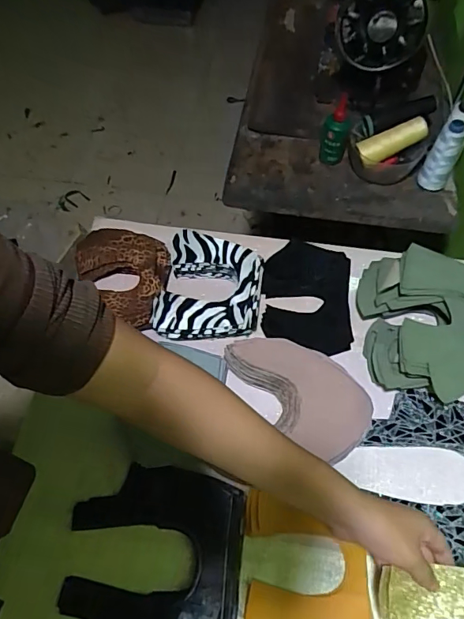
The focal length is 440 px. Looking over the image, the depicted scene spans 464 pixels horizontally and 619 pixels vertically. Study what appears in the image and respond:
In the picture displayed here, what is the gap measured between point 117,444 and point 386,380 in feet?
1.098

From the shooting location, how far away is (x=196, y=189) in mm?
1786

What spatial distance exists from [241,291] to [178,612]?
0.374m

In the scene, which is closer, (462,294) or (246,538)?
(246,538)

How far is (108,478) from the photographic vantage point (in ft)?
1.702

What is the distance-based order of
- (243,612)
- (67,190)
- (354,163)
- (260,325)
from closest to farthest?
(243,612) < (260,325) < (354,163) < (67,190)

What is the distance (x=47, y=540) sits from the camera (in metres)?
0.480

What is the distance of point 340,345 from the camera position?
607 millimetres

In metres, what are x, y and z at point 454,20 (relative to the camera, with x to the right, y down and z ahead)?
(0.498, -0.646, 1.023)

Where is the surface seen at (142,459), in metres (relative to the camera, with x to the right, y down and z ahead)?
(-0.107, 0.179, 0.525)

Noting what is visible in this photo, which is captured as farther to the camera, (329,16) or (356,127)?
(329,16)

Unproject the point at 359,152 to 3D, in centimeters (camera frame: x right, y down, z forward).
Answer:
(20.1, -24.7, 71.3)

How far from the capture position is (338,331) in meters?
0.615

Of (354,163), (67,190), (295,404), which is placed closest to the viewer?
(295,404)

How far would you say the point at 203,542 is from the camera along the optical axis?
46.9cm

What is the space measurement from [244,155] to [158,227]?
9.05 inches

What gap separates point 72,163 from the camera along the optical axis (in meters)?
1.970

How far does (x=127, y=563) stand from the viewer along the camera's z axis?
1.536ft

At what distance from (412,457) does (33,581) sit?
1.466 ft

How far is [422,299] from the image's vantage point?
1.891ft

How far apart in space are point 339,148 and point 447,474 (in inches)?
20.60

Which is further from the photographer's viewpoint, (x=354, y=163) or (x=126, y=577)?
(x=354, y=163)

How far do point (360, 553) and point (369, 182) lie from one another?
56.6 centimetres
